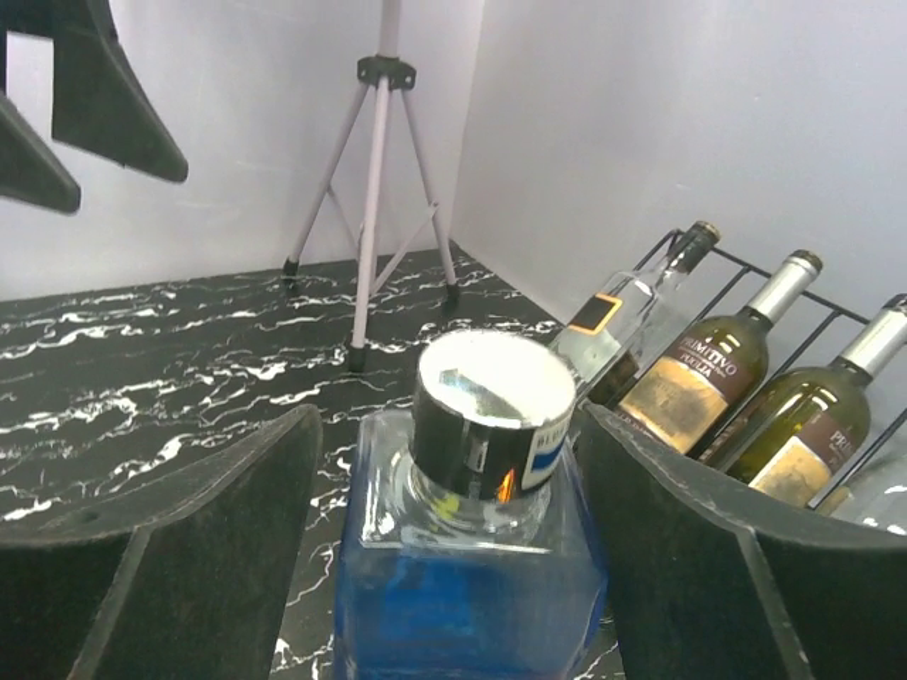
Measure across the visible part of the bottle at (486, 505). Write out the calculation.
Actual size ≈ 5.0 cm
Edge pixels: (347, 505), (584, 505)
Size in pixels = 584 - 347 = 237 px
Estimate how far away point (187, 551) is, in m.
0.08
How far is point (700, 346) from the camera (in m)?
0.46
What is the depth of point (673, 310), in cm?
51.2
